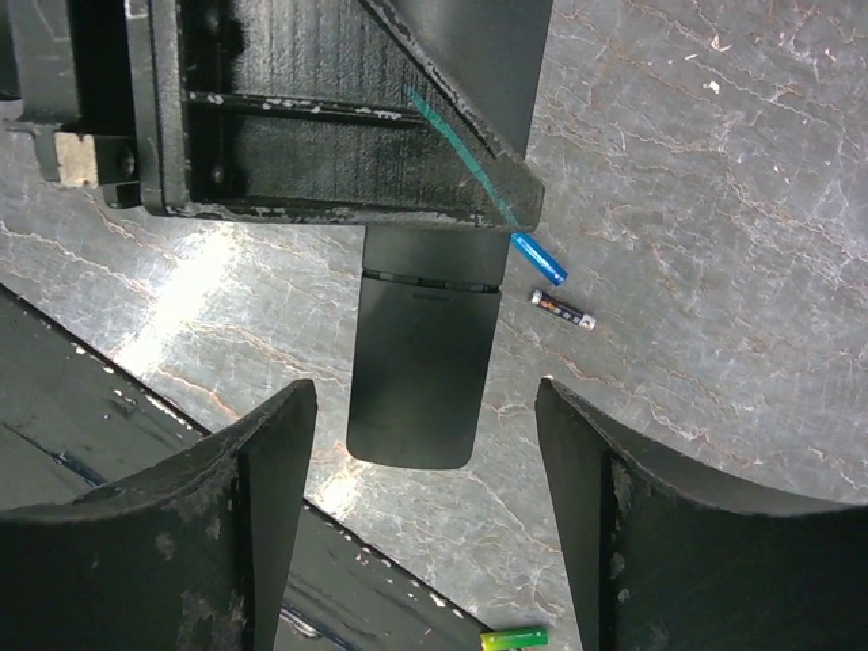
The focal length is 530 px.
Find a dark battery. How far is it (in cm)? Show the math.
Location: (540, 299)
Endpoints: (532, 294), (593, 326)
Span in the image = sqrt((593 - 532)^2 + (326 - 294)^2) = 69 px
True span: about 4.3 cm
Depth = focal length * true span / span in the image = 530 * 4.3 / 69 = 33.0 cm
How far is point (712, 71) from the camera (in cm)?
31.5
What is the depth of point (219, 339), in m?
0.31
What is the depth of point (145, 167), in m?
0.10
